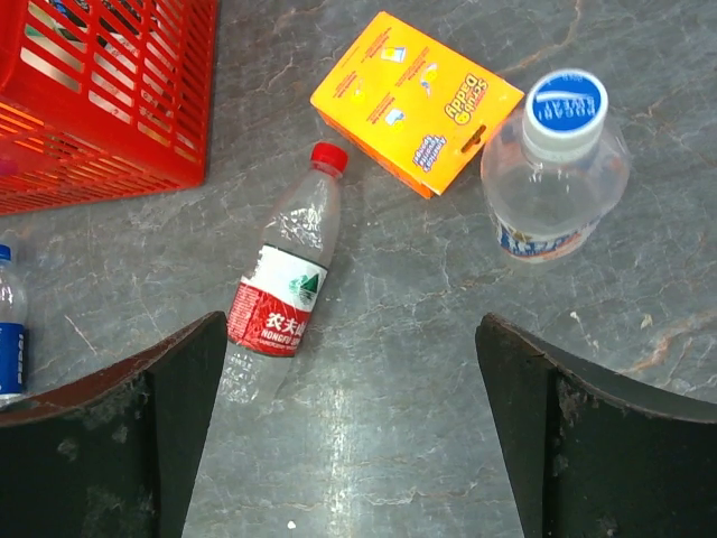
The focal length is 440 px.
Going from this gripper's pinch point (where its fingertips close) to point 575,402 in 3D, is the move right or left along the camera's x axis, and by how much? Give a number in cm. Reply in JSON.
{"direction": "right", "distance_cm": 4.4}

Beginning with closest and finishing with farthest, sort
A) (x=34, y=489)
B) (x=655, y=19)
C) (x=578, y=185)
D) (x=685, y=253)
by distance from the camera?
1. (x=34, y=489)
2. (x=578, y=185)
3. (x=685, y=253)
4. (x=655, y=19)

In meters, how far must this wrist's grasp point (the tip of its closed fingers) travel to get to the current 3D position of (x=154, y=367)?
0.067

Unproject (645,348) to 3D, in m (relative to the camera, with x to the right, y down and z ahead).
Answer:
(0.209, 0.056, 0.314)

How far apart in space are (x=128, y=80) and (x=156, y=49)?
47 mm

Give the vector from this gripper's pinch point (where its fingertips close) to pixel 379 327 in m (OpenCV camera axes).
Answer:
(0.022, 0.031, 0.228)

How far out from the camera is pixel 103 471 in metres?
0.077

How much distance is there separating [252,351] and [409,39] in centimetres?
29.0

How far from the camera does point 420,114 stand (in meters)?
0.355

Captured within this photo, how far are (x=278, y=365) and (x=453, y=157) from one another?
21.6 cm

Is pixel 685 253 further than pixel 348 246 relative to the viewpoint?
No

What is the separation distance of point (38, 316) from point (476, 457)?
1.634 feet

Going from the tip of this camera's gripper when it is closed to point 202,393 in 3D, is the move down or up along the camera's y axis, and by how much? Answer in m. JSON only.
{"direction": "down", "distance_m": 0.018}

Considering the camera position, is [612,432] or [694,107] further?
[694,107]

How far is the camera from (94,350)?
46.8 cm

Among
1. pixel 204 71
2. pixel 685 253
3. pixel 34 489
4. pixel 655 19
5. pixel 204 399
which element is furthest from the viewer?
pixel 204 71

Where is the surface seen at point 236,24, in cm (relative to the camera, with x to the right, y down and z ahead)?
(-13.5, -27.9, 49.2)

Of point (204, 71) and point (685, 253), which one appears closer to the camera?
point (685, 253)

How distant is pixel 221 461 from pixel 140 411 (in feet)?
1.147

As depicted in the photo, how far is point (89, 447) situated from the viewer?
0.073 m

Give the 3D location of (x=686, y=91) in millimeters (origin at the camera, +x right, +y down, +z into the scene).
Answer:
(256, -139, 338)

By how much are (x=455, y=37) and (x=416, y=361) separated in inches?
11.76

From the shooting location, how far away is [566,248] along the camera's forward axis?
266 mm

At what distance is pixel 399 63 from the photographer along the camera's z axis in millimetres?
369

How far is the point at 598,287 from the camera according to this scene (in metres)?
0.331

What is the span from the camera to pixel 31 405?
3.06 inches

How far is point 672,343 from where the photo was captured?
309 millimetres
